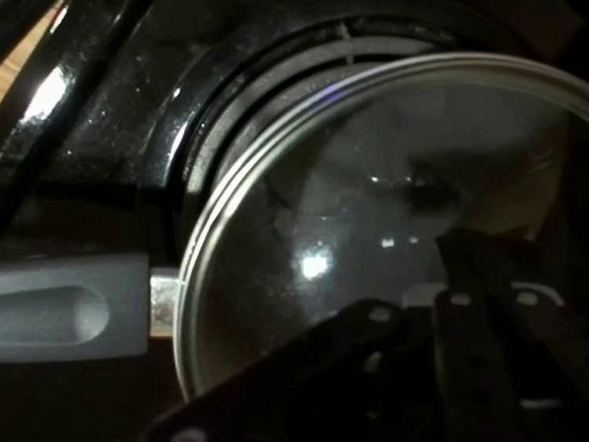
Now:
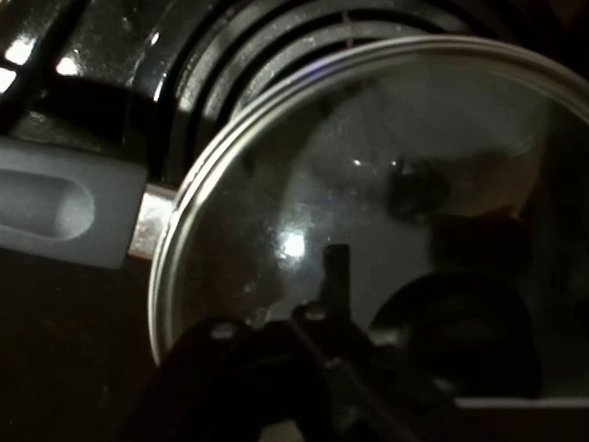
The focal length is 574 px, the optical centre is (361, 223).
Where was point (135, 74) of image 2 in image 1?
[149, 142]
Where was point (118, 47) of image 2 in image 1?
[131, 116]
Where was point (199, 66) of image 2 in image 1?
[210, 134]
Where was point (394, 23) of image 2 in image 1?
hidden
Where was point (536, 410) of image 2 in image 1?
on the gripper
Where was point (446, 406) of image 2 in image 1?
on the gripper
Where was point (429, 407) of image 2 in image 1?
on the gripper
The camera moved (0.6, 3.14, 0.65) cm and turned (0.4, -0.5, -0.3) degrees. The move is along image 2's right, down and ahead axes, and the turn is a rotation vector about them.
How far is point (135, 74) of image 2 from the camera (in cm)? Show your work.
Same point in image 1: (149, 142)
Lens distortion: small
Corrected for the turn = (149, 142) rotated by (-0.4, 0.5, 0.3) degrees = (155, 145)
Shift in y = 145 − 74 = 71 px
Pixels from centre = 145 − 223 = -78 px
Depth = (focal length × move down − pixels from centre × move ahead) / shift = (574 × 3.14 − (-78) × 0.65) / 71 = (1802.36 − (-50.7)) / 71 = 1853.06 / 71 = 26.1 cm
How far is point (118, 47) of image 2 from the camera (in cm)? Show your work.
Same point in image 1: (131, 116)
Lens distortion: small
Corrected for the turn = (131, 116) rotated by (-0.4, 0.5, 0.3) degrees = (138, 119)
Shift in y = 119 − 47 = 72 px
Pixels from centre = 119 − 223 = -104 px
Depth = (focal length × move down − pixels from centre × move ahead) / shift = (574 × 3.14 − (-104) × 0.65) / 72 = (1802.36 − (-67.6)) / 72 = 1869.96 / 72 = 26.0 cm
